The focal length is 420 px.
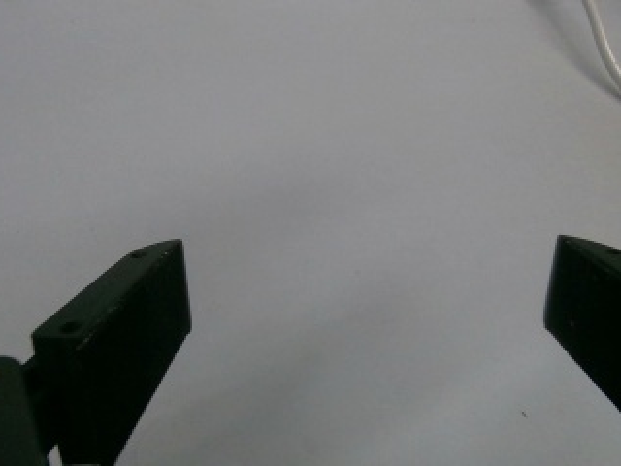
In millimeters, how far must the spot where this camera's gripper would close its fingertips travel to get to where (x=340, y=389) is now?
55

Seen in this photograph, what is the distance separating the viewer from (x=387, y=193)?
0.202 m

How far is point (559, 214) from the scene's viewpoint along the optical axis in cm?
20.3

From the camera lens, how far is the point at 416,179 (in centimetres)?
20.9

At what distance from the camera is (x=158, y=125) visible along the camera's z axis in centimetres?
21.6

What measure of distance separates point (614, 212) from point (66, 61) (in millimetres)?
308

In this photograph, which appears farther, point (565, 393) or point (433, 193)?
point (433, 193)

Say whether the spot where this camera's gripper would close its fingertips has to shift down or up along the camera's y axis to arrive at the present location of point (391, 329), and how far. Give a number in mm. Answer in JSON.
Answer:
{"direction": "down", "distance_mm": 29}

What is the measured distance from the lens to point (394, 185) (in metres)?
0.205

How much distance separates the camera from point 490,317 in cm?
16.5

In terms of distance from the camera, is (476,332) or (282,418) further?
(476,332)

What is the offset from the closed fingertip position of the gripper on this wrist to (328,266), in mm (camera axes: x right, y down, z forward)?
(-5, 6, 60)

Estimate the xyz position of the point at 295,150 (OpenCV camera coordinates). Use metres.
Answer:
(-0.007, -0.042, 0.214)

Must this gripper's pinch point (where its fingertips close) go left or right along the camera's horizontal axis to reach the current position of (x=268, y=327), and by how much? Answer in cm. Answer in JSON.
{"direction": "left", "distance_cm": 2.8}

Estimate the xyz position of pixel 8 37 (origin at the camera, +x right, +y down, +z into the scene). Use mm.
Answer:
(-177, -114, 250)

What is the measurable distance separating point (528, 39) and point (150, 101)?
0.277 meters

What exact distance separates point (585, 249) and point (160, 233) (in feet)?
0.491

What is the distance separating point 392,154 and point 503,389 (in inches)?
4.83

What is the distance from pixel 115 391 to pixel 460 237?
158 millimetres

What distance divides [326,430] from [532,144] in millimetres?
194

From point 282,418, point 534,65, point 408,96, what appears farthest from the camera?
point 534,65

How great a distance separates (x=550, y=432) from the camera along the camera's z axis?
0.141 meters

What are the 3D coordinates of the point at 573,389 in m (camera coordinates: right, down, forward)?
(0.097, 0.057, 0.151)

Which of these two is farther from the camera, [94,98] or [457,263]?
[94,98]

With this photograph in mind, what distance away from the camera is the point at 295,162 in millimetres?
209

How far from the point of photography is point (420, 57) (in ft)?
0.922

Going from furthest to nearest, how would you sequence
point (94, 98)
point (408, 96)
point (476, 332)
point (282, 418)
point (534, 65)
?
point (534, 65) → point (408, 96) → point (94, 98) → point (476, 332) → point (282, 418)
